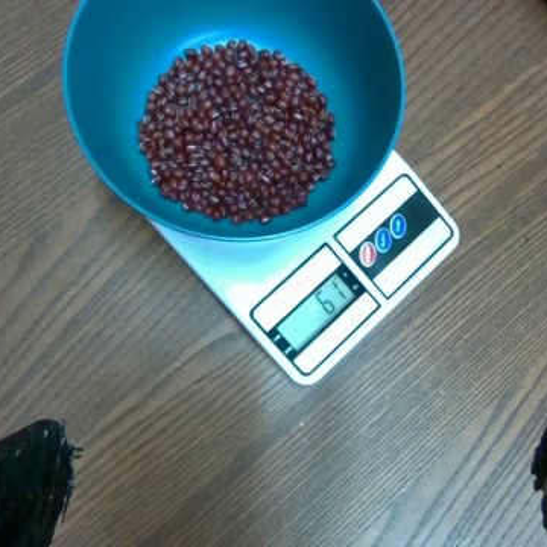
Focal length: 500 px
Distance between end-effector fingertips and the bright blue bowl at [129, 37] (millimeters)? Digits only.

261

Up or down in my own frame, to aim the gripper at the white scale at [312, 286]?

down

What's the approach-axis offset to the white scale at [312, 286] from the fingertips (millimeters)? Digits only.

208

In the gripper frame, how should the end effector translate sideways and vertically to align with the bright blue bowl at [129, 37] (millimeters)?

100 left; 71 up

